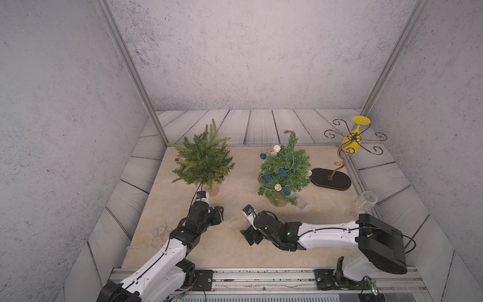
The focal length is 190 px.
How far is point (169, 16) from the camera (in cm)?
75.6
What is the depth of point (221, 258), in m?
0.805
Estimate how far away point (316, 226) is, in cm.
56.0
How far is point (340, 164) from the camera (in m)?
0.948
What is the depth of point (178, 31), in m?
0.793
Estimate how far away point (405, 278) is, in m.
0.760
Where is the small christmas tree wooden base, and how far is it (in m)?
(278, 198), 0.835 m
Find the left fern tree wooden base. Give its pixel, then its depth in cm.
(205, 159), 72.2 cm
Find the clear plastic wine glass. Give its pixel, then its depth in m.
(366, 200), 0.775 m
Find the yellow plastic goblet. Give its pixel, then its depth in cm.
(351, 143), 84.0 cm
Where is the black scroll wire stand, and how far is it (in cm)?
(354, 140), 82.2 cm
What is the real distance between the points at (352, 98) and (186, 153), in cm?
91.1
